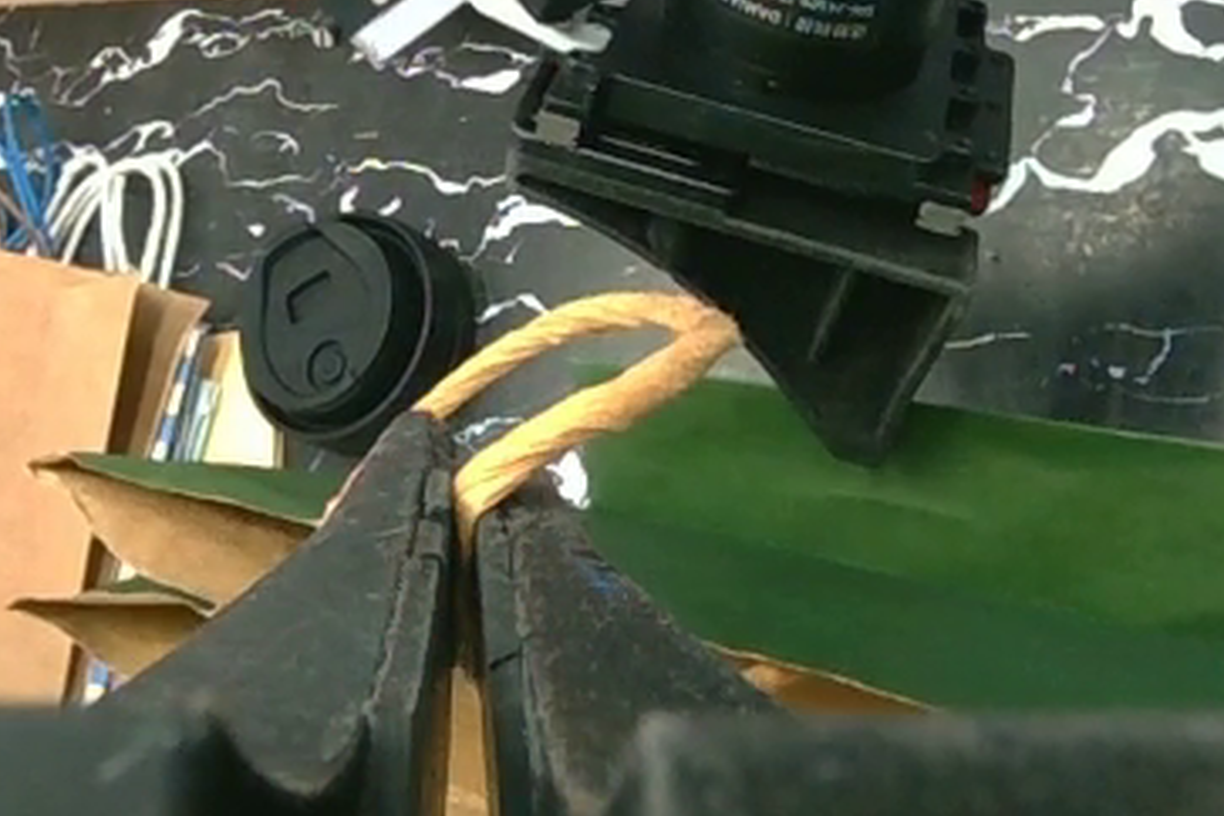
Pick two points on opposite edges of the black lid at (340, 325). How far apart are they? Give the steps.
Physical size ~ 8.3 cm
Endpoints: (261, 399), (430, 244)
Size in pixels = sqrt((430 - 261)**2 + (399 - 244)**2) = 229 px
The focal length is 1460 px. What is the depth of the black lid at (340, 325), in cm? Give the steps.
Depth = focal length * physical size / size in pixels = 1460 * 8.3 / 229 = 52.9 cm
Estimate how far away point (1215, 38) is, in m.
0.428
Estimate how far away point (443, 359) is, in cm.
52.5
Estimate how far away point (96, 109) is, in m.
0.688
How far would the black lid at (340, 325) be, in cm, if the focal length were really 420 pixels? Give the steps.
Depth = focal length * physical size / size in pixels = 420 * 8.3 / 229 = 15.2 cm
